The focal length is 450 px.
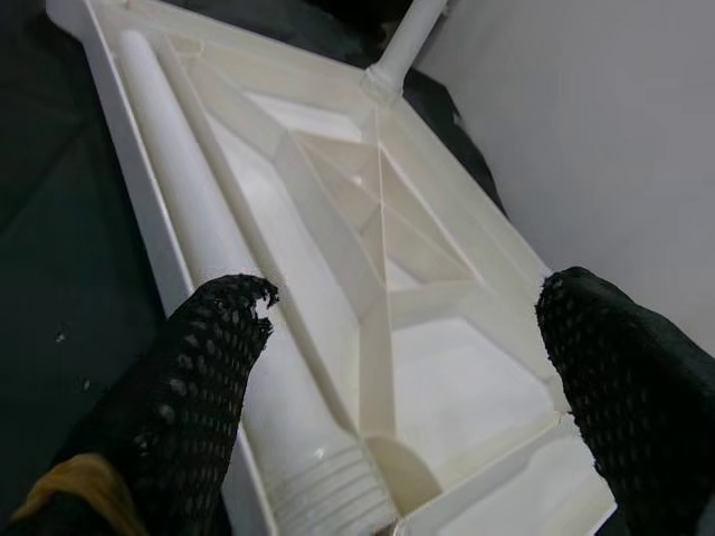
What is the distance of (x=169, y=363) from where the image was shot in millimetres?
65

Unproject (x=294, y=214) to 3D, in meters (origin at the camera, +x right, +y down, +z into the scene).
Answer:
(-0.047, -0.036, 0.315)

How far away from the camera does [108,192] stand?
0.255m

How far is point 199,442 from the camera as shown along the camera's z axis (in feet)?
0.219

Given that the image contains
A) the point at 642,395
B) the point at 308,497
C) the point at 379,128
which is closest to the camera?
the point at 642,395

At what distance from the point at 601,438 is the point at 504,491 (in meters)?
0.155

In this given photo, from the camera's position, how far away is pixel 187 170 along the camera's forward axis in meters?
0.245

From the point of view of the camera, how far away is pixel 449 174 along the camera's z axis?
45.6 centimetres

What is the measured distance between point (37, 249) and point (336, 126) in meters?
0.315

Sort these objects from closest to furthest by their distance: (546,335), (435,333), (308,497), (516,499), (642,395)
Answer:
1. (642,395)
2. (546,335)
3. (308,497)
4. (516,499)
5. (435,333)

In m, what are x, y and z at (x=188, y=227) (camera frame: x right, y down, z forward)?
(-0.086, -0.019, 0.221)

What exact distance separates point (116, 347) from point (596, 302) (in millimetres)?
194

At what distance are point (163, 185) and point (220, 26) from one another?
0.767 feet

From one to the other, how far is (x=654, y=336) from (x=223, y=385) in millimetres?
69

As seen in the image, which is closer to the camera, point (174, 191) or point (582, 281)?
point (582, 281)

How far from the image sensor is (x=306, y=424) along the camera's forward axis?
163 mm

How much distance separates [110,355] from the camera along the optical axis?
19.5cm

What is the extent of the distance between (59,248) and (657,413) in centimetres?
24.5

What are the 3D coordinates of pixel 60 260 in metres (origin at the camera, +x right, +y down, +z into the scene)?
(-0.144, -0.003, 0.213)

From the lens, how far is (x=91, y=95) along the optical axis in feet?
1.002

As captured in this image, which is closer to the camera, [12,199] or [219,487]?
[219,487]

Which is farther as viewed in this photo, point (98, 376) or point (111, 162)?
point (111, 162)

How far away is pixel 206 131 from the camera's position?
0.286 meters
